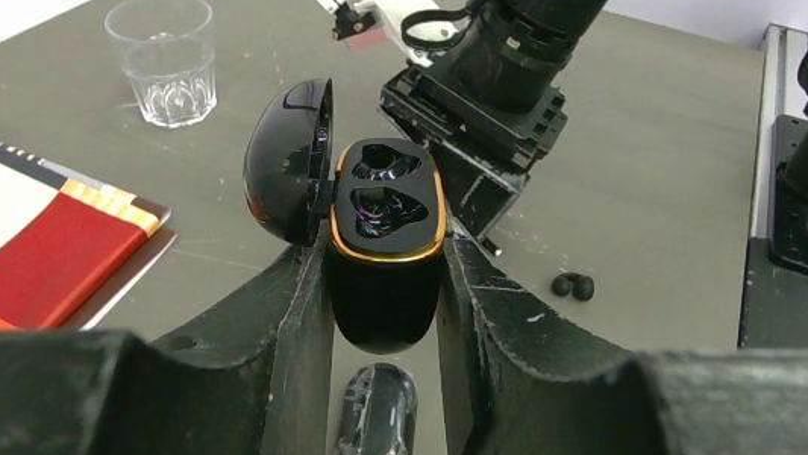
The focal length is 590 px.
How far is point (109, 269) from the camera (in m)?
0.387
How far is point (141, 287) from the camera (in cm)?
38.5
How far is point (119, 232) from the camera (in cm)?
40.3
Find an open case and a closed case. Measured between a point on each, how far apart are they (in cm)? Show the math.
Open case: at (382, 316), depth ≈ 11.8 cm
Closed case: at (375, 429), depth ≈ 29.7 cm
Gap across the image ≈ 10.5 cm
Depth gap = 29.7 − 11.8 = 17.9 cm
Total distance = √(gap across the image² + depth gap²) = √(10.5² + 17.9²) = 20.8 cm
